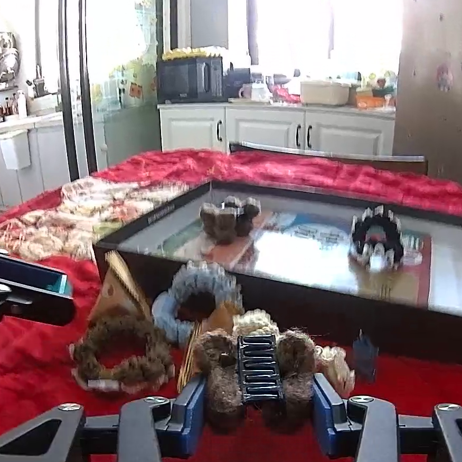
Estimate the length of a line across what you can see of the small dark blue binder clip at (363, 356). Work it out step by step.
True size ≈ 2.7 cm
Edges: (361, 379), (366, 334)
Size in pixels = √((366 - 361)² + (379 - 334)²) = 45 px
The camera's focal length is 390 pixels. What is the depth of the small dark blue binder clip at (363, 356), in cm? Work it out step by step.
Distance = focal length · true size / size in pixels = 390 · 2.7 / 45 = 23.4 cm
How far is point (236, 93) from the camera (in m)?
2.027
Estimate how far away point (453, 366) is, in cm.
23.6
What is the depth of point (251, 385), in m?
0.127
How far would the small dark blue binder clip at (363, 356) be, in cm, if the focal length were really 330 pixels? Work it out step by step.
Distance = focal length · true size / size in pixels = 330 · 2.7 / 45 = 19.8 cm
